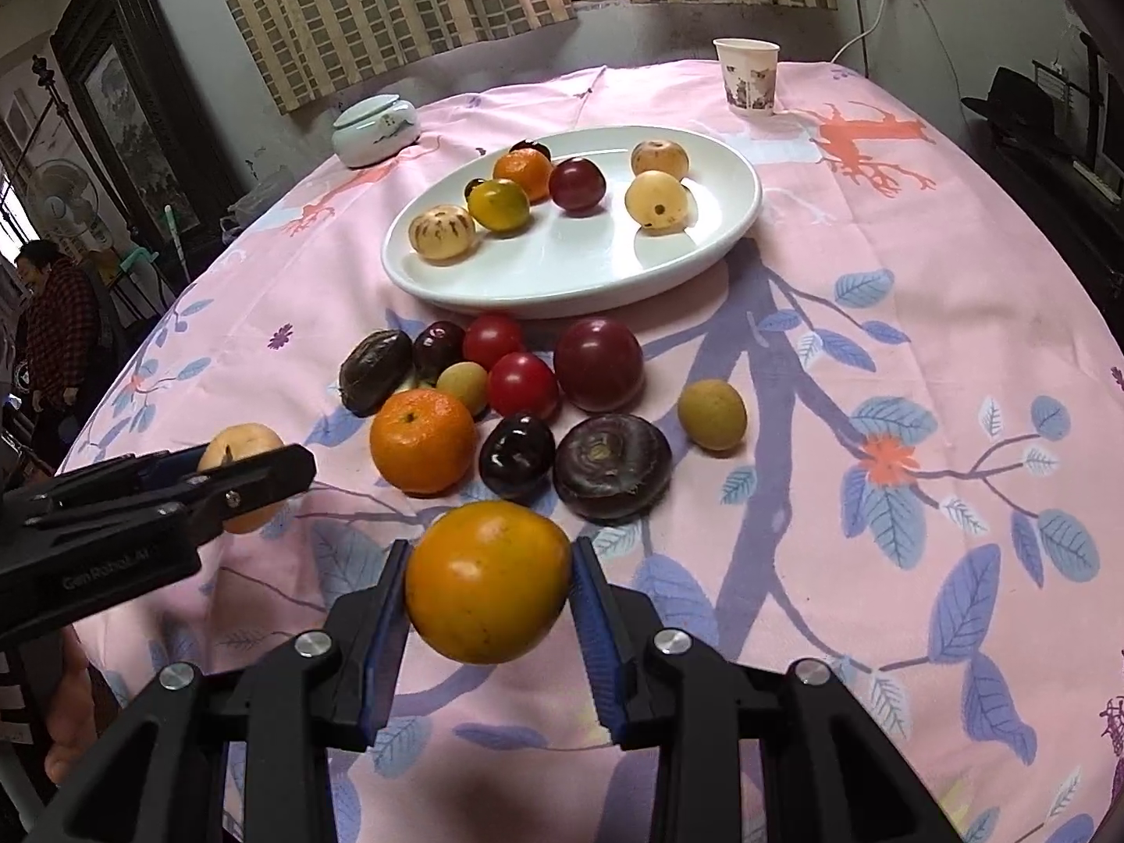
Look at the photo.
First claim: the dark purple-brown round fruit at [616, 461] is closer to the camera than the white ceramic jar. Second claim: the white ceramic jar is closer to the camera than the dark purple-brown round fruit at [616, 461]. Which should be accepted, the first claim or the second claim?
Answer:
the first claim
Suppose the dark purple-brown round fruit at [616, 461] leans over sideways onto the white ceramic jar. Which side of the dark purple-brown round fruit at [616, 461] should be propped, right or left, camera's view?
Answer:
left
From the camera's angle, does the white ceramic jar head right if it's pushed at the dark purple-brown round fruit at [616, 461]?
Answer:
yes
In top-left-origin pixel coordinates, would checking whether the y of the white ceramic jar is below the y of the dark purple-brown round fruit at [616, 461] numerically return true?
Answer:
yes
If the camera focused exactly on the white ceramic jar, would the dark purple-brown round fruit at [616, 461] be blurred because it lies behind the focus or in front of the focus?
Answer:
in front of the focus
